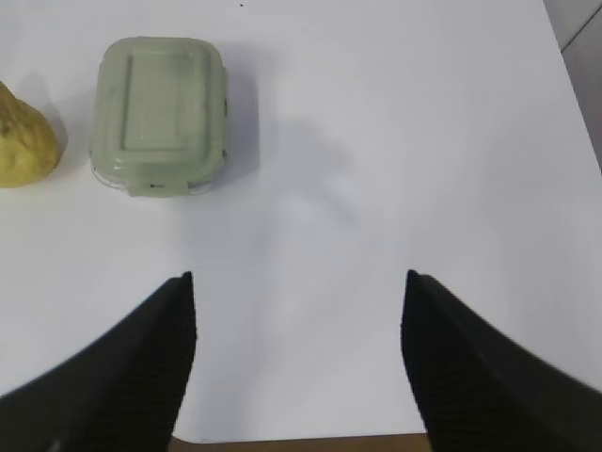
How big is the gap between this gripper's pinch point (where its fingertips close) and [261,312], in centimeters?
26.6

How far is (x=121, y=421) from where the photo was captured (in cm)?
7.5

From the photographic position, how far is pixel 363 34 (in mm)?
509

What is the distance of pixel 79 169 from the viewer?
409 mm

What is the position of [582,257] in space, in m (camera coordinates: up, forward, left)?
(-0.045, 0.427, -0.256)

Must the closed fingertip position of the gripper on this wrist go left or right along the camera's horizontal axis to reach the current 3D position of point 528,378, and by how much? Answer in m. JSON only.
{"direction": "right", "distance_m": 0.037}

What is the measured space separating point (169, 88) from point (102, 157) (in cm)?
8.1

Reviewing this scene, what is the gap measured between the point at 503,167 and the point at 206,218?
29.2cm

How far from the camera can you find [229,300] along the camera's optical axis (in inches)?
14.91

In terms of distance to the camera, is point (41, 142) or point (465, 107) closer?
point (41, 142)

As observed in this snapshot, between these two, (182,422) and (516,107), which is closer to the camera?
(182,422)

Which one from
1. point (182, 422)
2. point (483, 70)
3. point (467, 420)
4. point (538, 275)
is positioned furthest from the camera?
point (483, 70)

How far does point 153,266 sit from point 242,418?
0.14m

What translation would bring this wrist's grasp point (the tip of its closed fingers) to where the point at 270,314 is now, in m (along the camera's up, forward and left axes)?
(-0.062, 0.257, 0.026)

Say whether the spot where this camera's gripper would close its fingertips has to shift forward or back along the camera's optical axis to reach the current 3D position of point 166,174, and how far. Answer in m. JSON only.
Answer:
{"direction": "forward", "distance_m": 0.233}

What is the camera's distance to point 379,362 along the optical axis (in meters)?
0.37

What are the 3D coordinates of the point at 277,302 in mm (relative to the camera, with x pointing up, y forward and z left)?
(-78, 382, 22)

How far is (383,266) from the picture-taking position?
0.40 meters

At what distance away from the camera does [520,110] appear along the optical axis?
0.49 metres

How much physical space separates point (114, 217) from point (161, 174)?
0.08 meters

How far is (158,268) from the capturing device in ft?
1.26

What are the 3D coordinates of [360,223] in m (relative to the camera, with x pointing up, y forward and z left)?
(-0.014, 0.418, -0.052)

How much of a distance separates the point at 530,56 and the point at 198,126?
0.38 m

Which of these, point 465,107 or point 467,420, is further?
point 465,107

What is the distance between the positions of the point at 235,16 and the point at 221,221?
240 millimetres

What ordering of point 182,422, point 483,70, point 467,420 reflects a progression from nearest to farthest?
1. point 467,420
2. point 182,422
3. point 483,70

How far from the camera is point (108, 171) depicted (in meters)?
0.35
